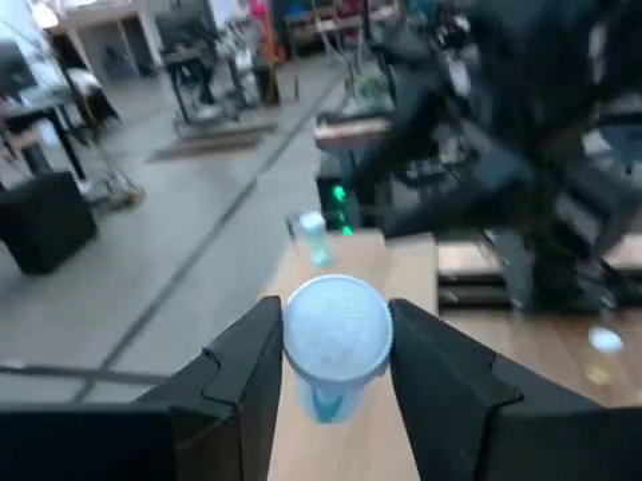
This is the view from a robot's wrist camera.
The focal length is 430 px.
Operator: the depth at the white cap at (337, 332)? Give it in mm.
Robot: Around 93 mm
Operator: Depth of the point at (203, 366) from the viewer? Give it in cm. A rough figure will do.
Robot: Around 7 cm
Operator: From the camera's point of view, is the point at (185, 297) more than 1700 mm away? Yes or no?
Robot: Yes
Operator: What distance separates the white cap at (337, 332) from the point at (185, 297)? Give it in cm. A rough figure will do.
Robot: Around 236 cm
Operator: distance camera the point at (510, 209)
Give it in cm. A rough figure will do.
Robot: Around 24 cm
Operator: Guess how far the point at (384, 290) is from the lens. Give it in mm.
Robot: Around 474 mm
